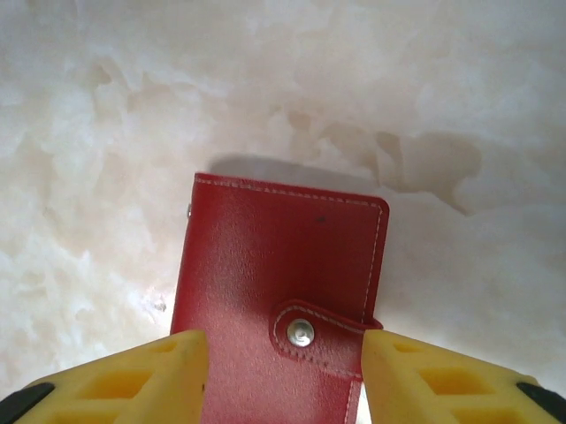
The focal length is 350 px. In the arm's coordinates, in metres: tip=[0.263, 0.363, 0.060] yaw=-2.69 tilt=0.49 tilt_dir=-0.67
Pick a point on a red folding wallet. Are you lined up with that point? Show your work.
Red folding wallet: pixel (281, 261)
Going straight down, the gripper lands at: (304, 314)
Gap right in the image: about -0.008 m
Gap up in the image: about 0.018 m
Image right, in the arm's axes = (cos(yaw), sin(yaw)) = (cos(-2.69), sin(-2.69)) = (-0.900, -0.436)
Image up, in the arm's axes = (-sin(yaw), cos(yaw)) = (0.436, -0.900)
Move = gap right * image right + gap up * image up = -0.008 * (-0.900, -0.436) + 0.018 * (0.436, -0.900) = (0.015, -0.013) m
Target = tip + move = (0.263, 0.363) + (0.015, -0.013) = (0.278, 0.350) m
Distance to move = sqrt(0.015^2 + (-0.013)^2) = 0.01985 m
Lined up (within 0.02 m)? 0.01985 < 0.02, so yes
